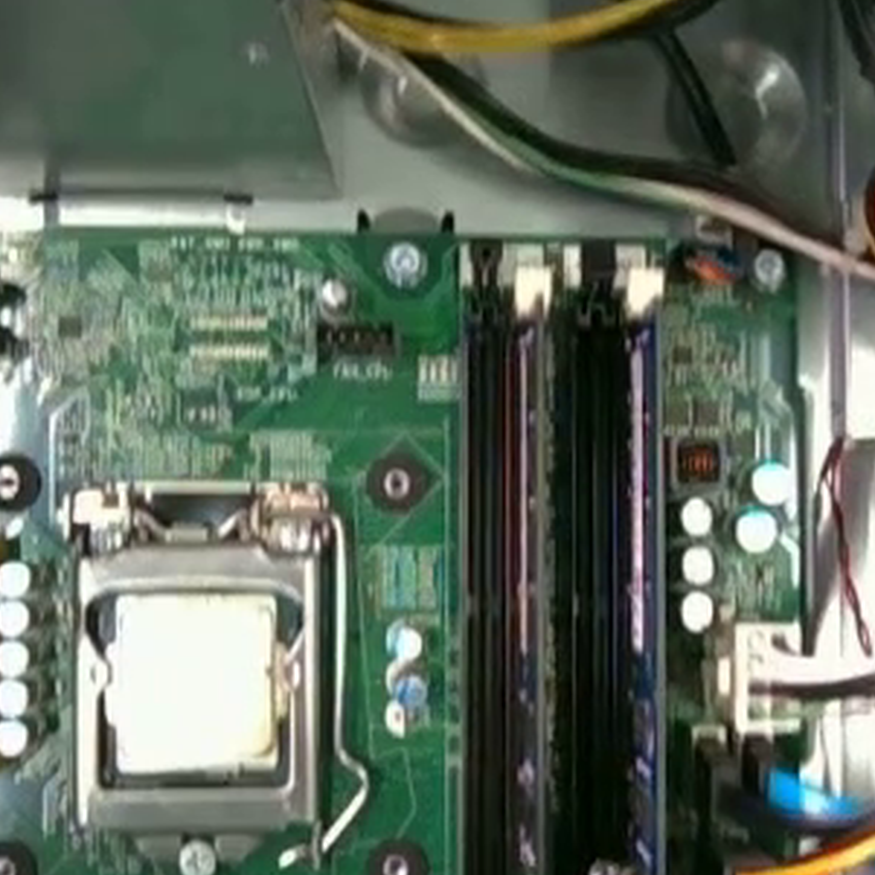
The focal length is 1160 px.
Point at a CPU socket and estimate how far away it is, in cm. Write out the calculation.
Pixel: (207, 585)
Edges: (207, 484), (207, 838)
Size in pixels = 838 - 484 = 354 px
Physical size ~ 6.8 cm
Depth = focal length * physical size / size in pixels = 1160 * 6.8 / 354 = 22.3 cm
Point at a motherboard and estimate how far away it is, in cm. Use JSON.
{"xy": [117, 643], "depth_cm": 21.8}
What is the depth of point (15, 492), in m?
0.222
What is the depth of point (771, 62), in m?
0.245
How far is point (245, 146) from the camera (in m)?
0.202
